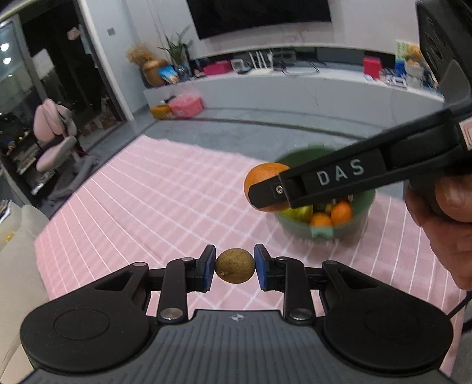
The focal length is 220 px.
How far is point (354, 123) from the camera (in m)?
1.313
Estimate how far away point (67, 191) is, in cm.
158.1
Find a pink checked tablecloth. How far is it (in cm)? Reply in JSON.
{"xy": [165, 189], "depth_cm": 57.8}
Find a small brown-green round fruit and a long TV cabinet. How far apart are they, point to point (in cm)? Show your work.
Small brown-green round fruit: pixel (235, 265), depth ≈ 12.6 cm
Long TV cabinet: pixel (295, 88), depth ≈ 143.0 cm
Offset across the image ≈ 93.3 cm
Depth offset = 143.0 - 12.6 = 130.4 cm
Total distance = sqrt(offset across the image^2 + depth offset^2) = sqrt(93.3^2 + 130.4^2) = 160.3 cm
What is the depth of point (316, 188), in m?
0.105
